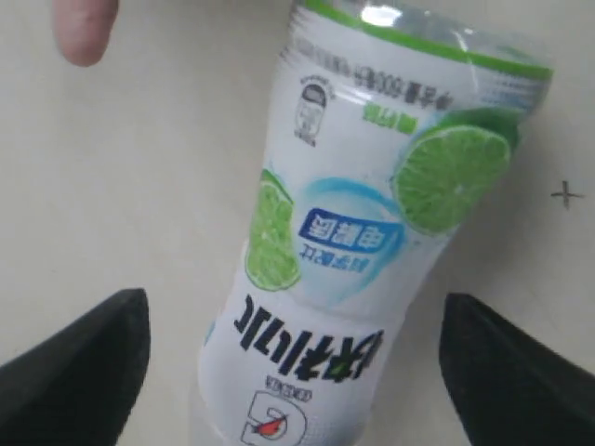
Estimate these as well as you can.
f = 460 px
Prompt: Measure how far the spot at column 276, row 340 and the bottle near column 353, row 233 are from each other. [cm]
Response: 4.5 cm or so.

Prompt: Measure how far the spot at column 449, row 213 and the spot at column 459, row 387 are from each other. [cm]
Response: 4.1 cm or so.

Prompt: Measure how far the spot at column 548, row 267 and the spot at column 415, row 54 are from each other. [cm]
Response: 11.0 cm or so.

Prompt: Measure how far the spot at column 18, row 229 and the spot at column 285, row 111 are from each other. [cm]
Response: 20.7 cm or so.

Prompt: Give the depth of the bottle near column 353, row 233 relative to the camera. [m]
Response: 0.117 m.

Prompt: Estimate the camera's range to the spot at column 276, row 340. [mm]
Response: It's roughly 139 mm from the lens.

